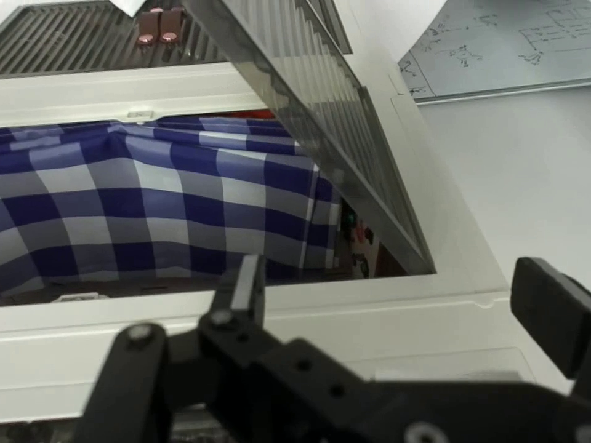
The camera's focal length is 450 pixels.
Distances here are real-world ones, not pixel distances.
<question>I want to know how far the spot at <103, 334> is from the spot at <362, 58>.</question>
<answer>approx. 32.8 centimeters</answer>
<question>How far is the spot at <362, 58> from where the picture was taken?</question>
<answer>approx. 42.0 centimeters</answer>
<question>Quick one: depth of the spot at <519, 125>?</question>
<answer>approx. 87.6 centimeters</answer>
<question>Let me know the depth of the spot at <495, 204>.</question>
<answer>approx. 74.0 centimeters</answer>
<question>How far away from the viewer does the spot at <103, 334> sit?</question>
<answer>approx. 21.7 centimeters</answer>
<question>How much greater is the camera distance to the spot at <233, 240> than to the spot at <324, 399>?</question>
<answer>approx. 41.6 centimeters</answer>
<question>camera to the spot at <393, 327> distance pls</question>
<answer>approx. 21.2 centimeters</answer>
